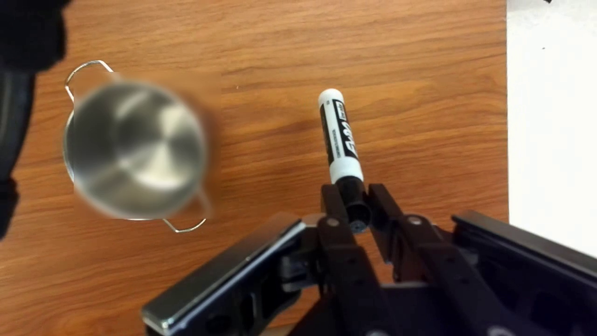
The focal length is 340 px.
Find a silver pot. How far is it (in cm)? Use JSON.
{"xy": [135, 148], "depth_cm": 29.2}
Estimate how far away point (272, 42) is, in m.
0.291
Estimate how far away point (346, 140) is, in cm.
19.0
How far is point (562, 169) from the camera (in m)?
1.135
